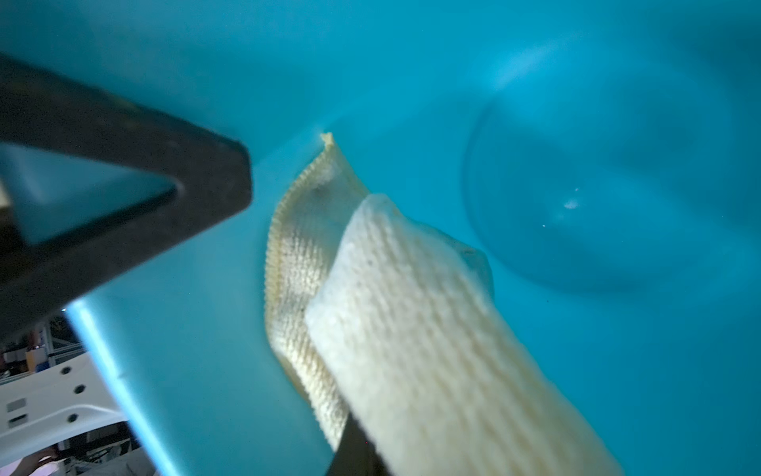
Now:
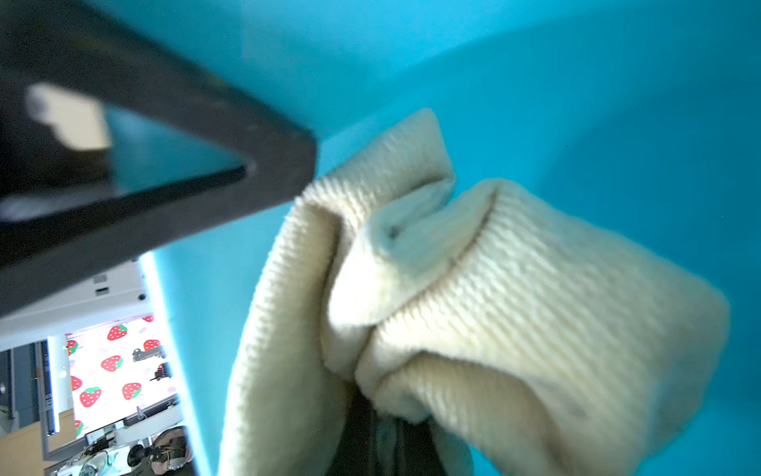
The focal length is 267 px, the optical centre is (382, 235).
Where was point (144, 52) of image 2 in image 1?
moved
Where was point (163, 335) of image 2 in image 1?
moved
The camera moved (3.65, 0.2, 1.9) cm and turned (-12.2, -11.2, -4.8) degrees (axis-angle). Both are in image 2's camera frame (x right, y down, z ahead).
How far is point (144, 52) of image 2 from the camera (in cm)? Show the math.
In image 1: it moved, so can't triangulate
Depth ≈ 4.7 cm
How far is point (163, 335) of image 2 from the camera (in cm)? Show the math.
In image 1: it moved, so can't triangulate
Depth ≈ 7.9 cm
